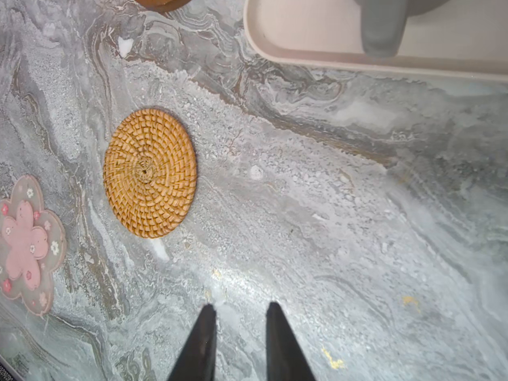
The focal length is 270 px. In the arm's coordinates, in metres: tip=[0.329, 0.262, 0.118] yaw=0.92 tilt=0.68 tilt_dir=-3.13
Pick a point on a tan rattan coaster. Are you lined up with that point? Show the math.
Tan rattan coaster: at (149, 170)
Spot straight below the gripper: (304, 249)
Gap right in the image ~ -0.136 m
Gap up in the image ~ 0.053 m
Image right, in the arm's axes = (cos(yaw), sin(yaw)) = (cos(0.92), sin(0.92)) = (0.606, 0.796)
Image up, in the arm's axes = (-sin(yaw), cos(yaw)) = (-0.796, 0.606)
Move = gap right * image right + gap up * image up = -0.136 * (0.606, 0.796) + 0.053 * (-0.796, 0.606) = (-0.125, -0.076) m
New position = tip + move = (0.329, 0.262) + (-0.125, -0.076) = (0.204, 0.186) m
Length of the move = sqrt((-0.125)**2 + (-0.076)**2) = 0.146 m
Lined up (within 0.02 m)? 0.146 >= 0.02, so no
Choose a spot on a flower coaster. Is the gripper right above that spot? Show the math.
Flower coaster: at (28, 231)
Spot straight below the gripper: (304, 249)
Gap right in the image ~ -0.333 m
Gap up in the image ~ -0.012 m, after correcting for the viewing angle (in raw pixels, the point is above the landing spot)
Image right, in the arm's axes = (cos(yaw), sin(yaw)) = (cos(0.92), sin(0.92)) = (0.606, 0.796)
Image up, in the arm's axes = (-sin(yaw), cos(yaw)) = (-0.796, 0.606)
Move = gap right * image right + gap up * image up = -0.333 * (0.606, 0.796) + (-0.012) * (-0.796, 0.606) = (-0.192, -0.272) m
New position = tip + move = (0.329, 0.262) + (-0.192, -0.272) = (0.137, -0.010) m
Length of the move = sqrt((-0.192)**2 + (-0.272)**2) = 0.333 m
Lined up (within 0.02 m)? 0.333 >= 0.02, so no
